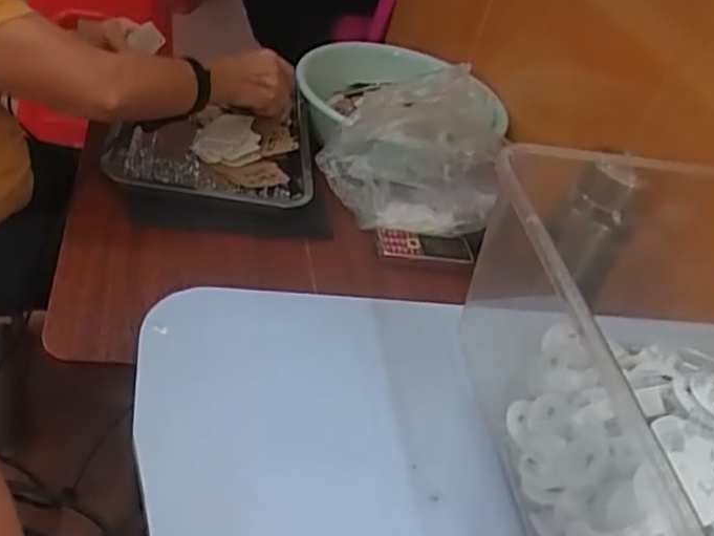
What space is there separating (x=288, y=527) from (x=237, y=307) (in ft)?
0.521

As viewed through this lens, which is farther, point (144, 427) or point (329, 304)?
point (329, 304)

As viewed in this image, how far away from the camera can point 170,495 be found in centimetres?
36.4

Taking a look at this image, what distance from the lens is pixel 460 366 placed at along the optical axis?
479 mm

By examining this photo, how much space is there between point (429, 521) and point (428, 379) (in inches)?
3.89

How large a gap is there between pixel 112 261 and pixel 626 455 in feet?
1.679

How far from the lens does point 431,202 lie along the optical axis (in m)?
0.908

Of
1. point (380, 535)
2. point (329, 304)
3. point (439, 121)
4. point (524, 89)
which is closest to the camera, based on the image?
point (380, 535)

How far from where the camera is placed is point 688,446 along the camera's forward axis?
35.2 centimetres

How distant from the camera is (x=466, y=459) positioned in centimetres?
43.0

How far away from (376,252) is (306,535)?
52.2cm

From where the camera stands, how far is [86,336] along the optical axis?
0.629 meters

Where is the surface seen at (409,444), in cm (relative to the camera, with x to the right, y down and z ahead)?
(3.1, 10.8, 42.9)

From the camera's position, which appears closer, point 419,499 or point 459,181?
point 419,499

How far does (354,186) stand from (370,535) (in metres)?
0.583

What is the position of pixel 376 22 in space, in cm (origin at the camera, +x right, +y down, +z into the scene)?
(5.5, -77.3, 224.6)

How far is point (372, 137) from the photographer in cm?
87.7

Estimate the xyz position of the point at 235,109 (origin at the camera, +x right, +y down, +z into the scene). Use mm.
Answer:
(-168, -217, 947)

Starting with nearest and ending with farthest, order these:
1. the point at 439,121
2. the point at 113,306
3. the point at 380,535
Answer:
the point at 380,535
the point at 113,306
the point at 439,121

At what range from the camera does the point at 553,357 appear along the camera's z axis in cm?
48.7

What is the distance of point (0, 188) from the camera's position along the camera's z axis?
0.826 meters

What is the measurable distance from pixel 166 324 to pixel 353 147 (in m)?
0.490

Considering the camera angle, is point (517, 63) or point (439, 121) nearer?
point (439, 121)
